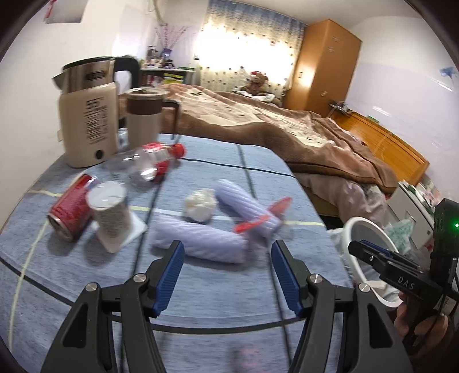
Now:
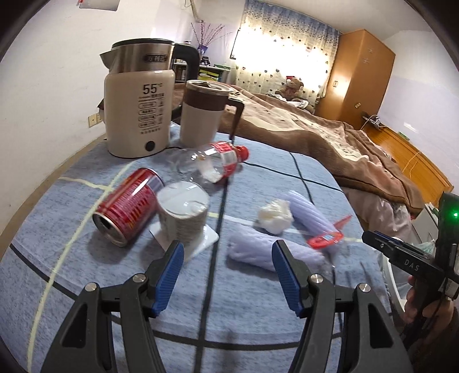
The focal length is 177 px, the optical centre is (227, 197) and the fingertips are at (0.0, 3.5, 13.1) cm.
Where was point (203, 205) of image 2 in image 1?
[119, 198]
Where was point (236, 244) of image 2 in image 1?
[157, 232]
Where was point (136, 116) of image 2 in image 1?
[83, 130]
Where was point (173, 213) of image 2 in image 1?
[95, 207]
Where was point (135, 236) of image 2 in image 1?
[80, 232]
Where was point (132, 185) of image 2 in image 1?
[74, 189]
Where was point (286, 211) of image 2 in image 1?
[209, 199]
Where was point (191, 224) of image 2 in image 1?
[110, 215]
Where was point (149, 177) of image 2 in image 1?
[88, 181]
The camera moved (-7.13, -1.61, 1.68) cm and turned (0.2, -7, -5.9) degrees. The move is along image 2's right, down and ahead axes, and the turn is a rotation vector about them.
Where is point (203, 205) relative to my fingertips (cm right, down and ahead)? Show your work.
Same point in image 1: (119, 198)
Lens distortion: too large to triangulate
Depth by eye ≈ 15.7 cm
Right of the camera = (x − centre x) × depth / focal length = (203 − 227) × 15.7 / 177 = -2.1 cm
Down from the camera = (y − centre y) × depth / focal length = (205 − 197) × 15.7 / 177 = 0.7 cm
From the fingertips = (right, down, depth) − fingertips = (-2.1, 0.7, 15.7) − (0.0, 3.5, 13.1) = (-2.1, -2.8, 2.6) cm
Between the fingers? no
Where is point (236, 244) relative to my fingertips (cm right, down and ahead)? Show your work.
Same point in image 1: (157, 232)
Lens distortion: too large to triangulate
Depth by eye ≈ 18.2 cm
Right of the camera ≈ 1.0 cm
Down from the camera ≈ 5.0 cm
From the fingertips = (right, down, depth) − fingertips = (1.0, 5.0, 18.2) − (0.0, 3.5, 13.1) = (1.0, 1.5, 5.1) cm
Between the fingers? no
